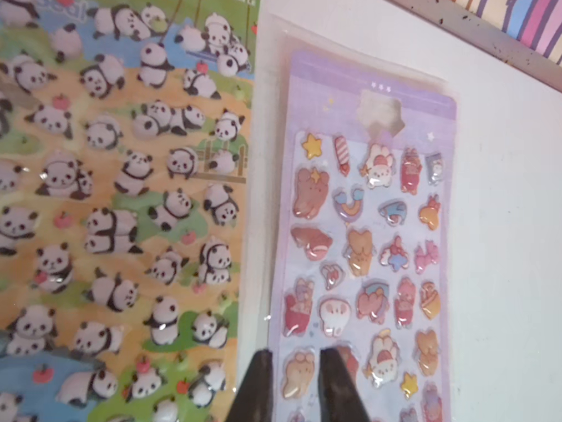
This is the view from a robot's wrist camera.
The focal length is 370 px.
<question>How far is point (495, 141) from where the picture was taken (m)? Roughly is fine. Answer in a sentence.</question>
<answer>The depth of point (495, 141) is 0.20 metres.</answer>
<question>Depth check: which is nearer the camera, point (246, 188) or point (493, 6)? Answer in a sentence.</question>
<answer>Of point (246, 188) and point (493, 6), the shallower in depth is point (246, 188).</answer>
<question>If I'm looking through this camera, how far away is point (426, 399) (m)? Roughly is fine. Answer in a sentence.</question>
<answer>In this image, the depth of point (426, 399) is roughly 0.17 metres.</answer>
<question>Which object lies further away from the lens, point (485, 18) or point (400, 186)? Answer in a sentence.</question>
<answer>When point (485, 18) and point (400, 186) are compared by camera distance, the farther is point (485, 18).</answer>
